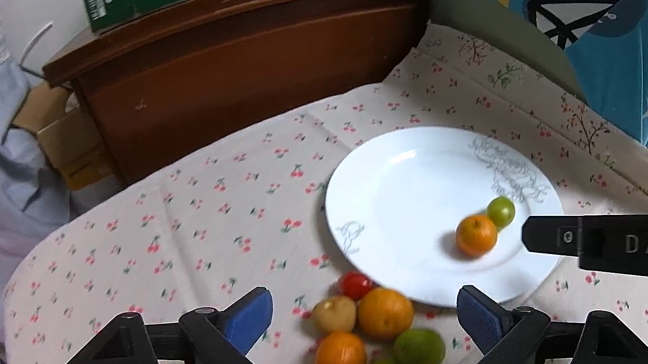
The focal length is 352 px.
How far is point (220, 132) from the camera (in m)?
0.404
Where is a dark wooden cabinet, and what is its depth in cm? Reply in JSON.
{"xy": [253, 70], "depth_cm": 37.3}
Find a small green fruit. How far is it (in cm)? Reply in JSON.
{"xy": [500, 211], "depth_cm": 26.2}
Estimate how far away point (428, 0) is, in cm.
41.0
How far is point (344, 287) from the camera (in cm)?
22.6
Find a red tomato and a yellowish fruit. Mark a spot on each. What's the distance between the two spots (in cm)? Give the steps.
Red tomato: at (356, 284), depth ≈ 22.5 cm
Yellowish fruit: at (336, 313), depth ≈ 20.9 cm
Gap in the image plane ≈ 2.0 cm
Depth gap = 22.5 − 20.9 = 1.6 cm
Total distance = √(gap in the image plane² + depth gap²) = √(2.0² + 1.6²) = 2.6 cm
